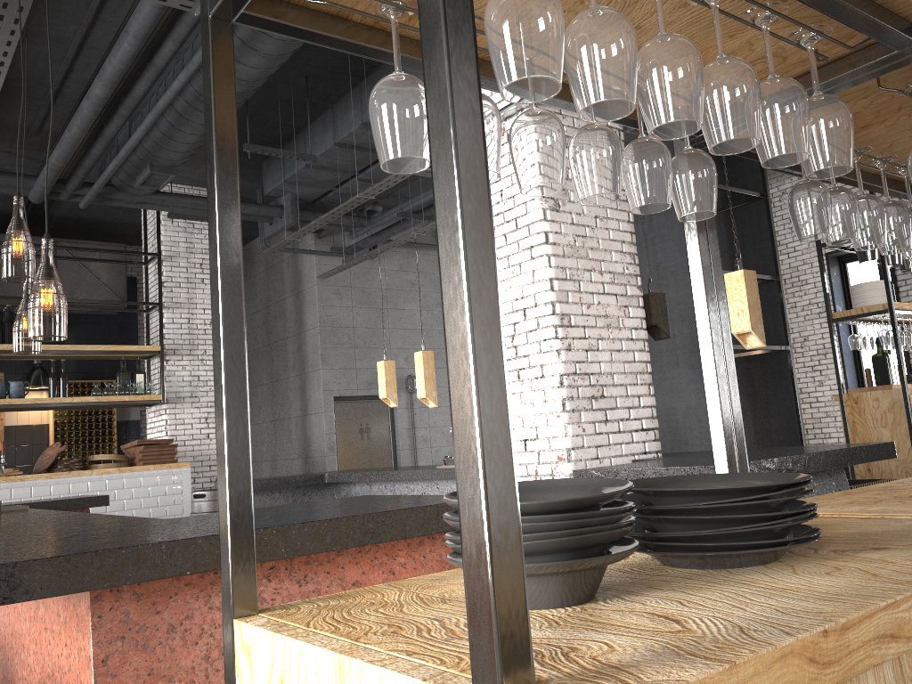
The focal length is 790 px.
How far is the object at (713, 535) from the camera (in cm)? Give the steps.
Edge pixels: (633, 536), (815, 517)
Actual span ≈ 29.0 cm
Span in the image = sqrt((815 - 633)^2 + (536 - 517)^2) = 183 px
Distance = focal length * actual span / span in the image = 790 * 29.0 / 183 = 125.2 cm
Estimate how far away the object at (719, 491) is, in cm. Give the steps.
Edge pixels: (631, 493), (809, 483)
Actual span ≈ 28.3 cm
Span in the image = sqrt((809 - 631)^2 + (493 - 483)^2) = 178 px
Distance = focal length * actual span / span in the image = 790 * 28.3 / 178 = 125.6 cm
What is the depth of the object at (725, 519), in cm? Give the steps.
Edge pixels: (635, 521), (815, 511)
Actual span ≈ 28.5 cm
Span in the image = sqrt((815 - 635)^2 + (521 - 511)^2) = 180 px
Distance = focal length * actual span / span in the image = 790 * 28.5 / 180 = 125.1 cm
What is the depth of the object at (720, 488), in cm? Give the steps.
Edge pixels: (631, 491), (810, 481)
Actual span ≈ 28.5 cm
Span in the image = sqrt((810 - 631)^2 + (491 - 481)^2) = 179 px
Distance = focal length * actual span / span in the image = 790 * 28.5 / 179 = 125.8 cm
